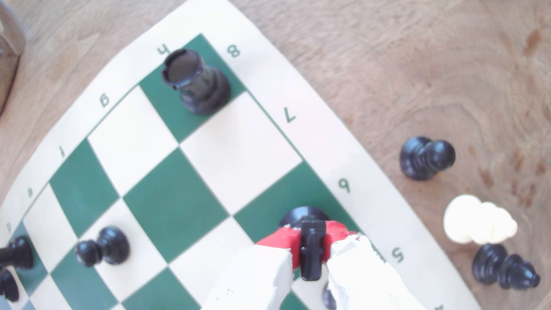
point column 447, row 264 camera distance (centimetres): 14
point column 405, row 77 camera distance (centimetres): 14
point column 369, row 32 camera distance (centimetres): 15
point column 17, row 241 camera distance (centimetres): 14
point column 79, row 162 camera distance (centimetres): 15
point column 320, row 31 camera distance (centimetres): 15
